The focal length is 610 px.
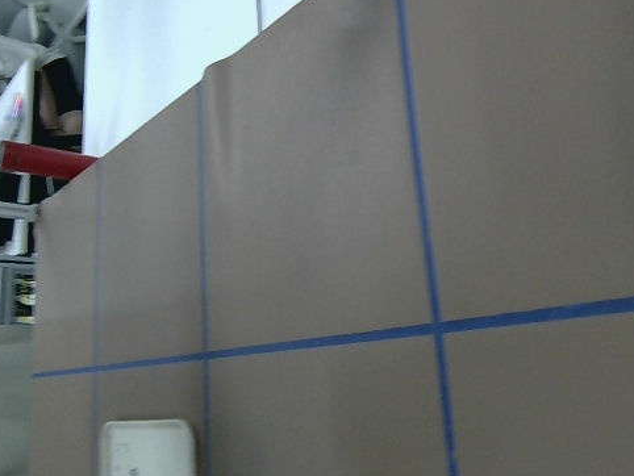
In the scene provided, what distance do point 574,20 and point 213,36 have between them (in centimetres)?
78.9

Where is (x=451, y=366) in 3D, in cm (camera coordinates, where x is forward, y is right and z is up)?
(50.0, 11.2, -10.6)

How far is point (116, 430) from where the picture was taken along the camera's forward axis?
101.1 centimetres

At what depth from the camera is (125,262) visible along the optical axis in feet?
3.46

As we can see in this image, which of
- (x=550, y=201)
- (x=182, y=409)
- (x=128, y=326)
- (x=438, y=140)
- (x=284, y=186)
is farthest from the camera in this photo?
(x=128, y=326)

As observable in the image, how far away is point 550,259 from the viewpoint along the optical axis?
440 millimetres

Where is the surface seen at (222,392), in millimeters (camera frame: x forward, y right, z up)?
(774, -118, -195)

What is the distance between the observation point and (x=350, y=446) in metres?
0.58

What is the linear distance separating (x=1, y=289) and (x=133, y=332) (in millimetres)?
1195

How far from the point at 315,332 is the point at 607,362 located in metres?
0.31

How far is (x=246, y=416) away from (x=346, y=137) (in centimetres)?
35.0

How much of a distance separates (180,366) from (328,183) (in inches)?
14.98

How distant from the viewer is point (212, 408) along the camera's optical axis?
31.13 inches

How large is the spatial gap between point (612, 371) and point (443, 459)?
6.50 inches

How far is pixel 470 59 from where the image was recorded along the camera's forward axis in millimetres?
515

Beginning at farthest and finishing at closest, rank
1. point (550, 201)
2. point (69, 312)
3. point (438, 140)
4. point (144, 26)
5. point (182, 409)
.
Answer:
point (144, 26), point (69, 312), point (182, 409), point (438, 140), point (550, 201)

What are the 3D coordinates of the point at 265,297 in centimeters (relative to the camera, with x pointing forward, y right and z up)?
(72.1, -6.1, -7.1)

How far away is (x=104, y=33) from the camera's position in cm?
155.8

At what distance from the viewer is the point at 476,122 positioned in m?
0.50

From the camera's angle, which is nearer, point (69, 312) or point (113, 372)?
point (113, 372)

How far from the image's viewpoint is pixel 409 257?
54.8cm

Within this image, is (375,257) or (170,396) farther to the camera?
(170,396)

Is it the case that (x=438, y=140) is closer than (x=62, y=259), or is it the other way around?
(x=438, y=140)
